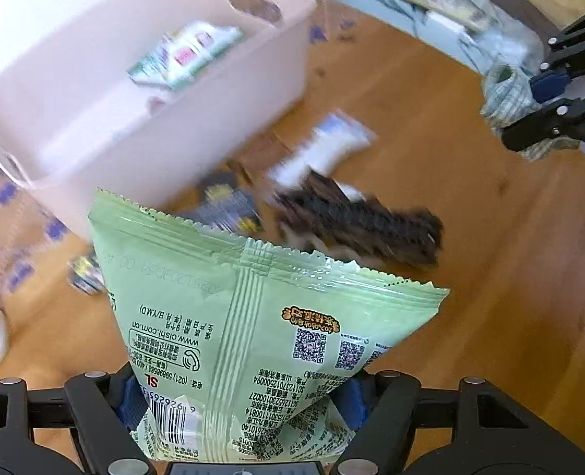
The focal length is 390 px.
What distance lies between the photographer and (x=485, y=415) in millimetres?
81

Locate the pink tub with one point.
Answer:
(141, 94)

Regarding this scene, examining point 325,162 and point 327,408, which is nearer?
point 327,408

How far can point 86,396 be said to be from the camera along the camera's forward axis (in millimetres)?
78

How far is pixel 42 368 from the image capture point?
26.2 cm

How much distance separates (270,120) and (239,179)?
0.07 metres

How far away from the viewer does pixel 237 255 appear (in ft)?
0.29

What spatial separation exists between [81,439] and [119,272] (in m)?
0.04

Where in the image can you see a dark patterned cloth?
(360, 224)

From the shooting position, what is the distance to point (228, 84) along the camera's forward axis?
0.928 feet

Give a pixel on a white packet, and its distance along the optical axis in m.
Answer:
(329, 146), 0.354 m

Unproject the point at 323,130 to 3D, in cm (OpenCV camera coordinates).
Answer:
(3.1, -10.4, 36.7)

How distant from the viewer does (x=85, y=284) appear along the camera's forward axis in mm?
293

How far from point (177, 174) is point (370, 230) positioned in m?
0.16

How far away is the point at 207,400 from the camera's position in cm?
9.8

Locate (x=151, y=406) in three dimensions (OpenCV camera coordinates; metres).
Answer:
(-0.039, 0.048, 0.098)

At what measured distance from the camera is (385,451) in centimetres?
6.5

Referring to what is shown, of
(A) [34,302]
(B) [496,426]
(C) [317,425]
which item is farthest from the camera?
(A) [34,302]

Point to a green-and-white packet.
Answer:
(188, 55)

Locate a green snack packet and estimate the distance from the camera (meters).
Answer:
(261, 318), 0.093 meters

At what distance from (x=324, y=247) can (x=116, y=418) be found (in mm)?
224

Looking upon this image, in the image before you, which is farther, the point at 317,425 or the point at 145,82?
the point at 145,82
